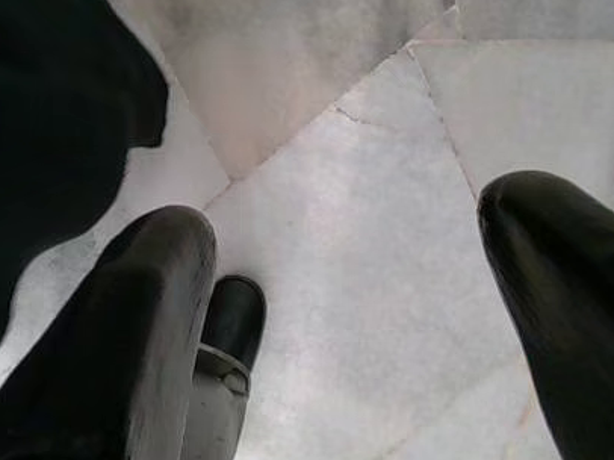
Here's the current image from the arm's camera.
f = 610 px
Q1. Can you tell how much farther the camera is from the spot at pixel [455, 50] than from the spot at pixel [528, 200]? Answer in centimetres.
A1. 53.7

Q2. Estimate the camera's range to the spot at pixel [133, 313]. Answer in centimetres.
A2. 6.8

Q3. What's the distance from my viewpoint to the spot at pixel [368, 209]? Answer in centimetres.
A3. 64.7

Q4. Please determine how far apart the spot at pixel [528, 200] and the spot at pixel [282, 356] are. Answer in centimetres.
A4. 57.1

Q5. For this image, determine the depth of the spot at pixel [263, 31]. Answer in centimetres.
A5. 61.6

